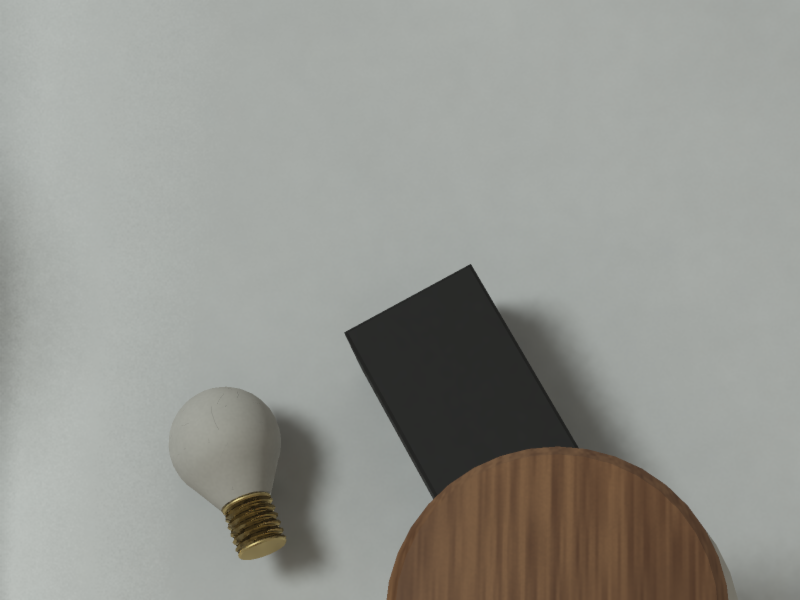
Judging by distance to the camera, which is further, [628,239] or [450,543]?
[628,239]

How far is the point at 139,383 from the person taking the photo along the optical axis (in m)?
0.497

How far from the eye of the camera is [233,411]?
0.466 m

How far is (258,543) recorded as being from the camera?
0.461 metres

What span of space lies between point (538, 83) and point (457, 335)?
8.2 cm

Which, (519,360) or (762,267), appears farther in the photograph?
(762,267)

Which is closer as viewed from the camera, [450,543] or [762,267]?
[450,543]

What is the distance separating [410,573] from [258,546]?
0.102 metres

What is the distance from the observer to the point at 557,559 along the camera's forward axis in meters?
0.364

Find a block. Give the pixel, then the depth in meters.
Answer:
(455, 380), 0.458 meters

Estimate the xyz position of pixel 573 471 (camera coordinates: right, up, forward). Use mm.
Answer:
(31, -31, 369)

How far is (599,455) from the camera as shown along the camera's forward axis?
371mm

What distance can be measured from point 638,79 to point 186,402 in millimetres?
137

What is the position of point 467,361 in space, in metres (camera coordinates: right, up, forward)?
(0.015, -0.014, 0.459)

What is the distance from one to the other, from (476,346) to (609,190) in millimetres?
63

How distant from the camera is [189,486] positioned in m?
0.473

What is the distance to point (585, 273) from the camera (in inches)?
19.38

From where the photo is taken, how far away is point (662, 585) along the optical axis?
0.360 meters
